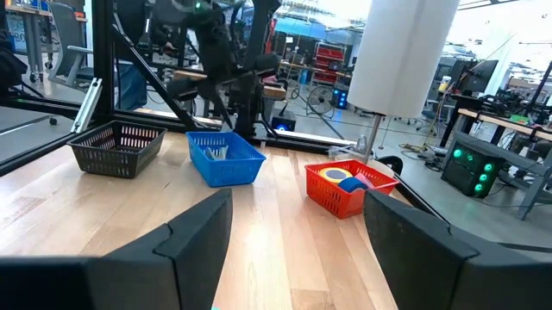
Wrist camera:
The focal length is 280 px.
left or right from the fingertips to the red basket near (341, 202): Right
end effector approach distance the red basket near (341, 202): 30.3 cm
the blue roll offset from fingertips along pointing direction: 32.0 cm
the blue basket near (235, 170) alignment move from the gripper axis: 8.2 cm to the left, then 14.8 cm down
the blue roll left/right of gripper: Right
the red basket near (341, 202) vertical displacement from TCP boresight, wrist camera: 17.7 cm down
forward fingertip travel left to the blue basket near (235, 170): 36.4 cm
